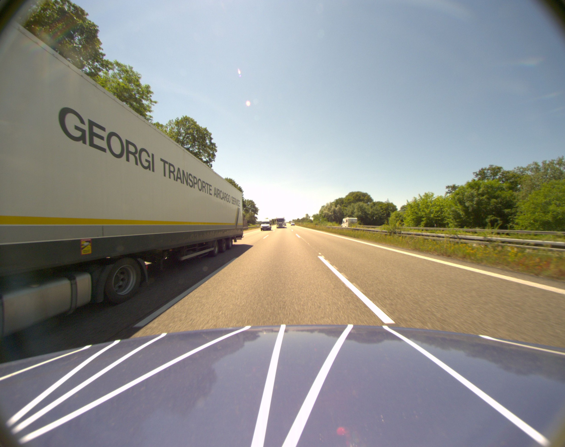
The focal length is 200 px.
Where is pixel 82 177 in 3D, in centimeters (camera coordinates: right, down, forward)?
(-327, -79, 324)

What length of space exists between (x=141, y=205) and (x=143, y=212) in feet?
0.55

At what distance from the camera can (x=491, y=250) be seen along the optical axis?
753 centimetres

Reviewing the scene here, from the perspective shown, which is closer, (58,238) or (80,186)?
(58,238)

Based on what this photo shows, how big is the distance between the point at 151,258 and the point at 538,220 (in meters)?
39.7

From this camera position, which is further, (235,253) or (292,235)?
(292,235)

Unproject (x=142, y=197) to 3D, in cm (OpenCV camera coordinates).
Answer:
(-325, -65, 458)

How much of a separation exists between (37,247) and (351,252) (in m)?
10.6

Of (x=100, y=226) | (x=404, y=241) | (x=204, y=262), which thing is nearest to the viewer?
(x=100, y=226)

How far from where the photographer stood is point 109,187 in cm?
371

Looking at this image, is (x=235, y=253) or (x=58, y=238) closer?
(x=58, y=238)

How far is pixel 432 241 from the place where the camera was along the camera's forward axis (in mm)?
10620

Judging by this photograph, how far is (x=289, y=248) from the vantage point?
12.6 meters

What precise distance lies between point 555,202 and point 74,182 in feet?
133

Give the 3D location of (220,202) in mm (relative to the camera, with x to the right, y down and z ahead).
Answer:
(-3235, -1168, 10147)

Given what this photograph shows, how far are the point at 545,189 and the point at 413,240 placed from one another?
28.1 m

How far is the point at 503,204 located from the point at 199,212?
1746 inches

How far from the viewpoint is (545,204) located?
25.1 meters

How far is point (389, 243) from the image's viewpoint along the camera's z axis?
13.0 meters

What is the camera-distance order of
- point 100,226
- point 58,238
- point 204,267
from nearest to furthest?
point 58,238 < point 100,226 < point 204,267

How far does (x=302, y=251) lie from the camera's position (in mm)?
11314

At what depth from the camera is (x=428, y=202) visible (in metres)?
45.3

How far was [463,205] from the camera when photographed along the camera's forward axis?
35.9 m
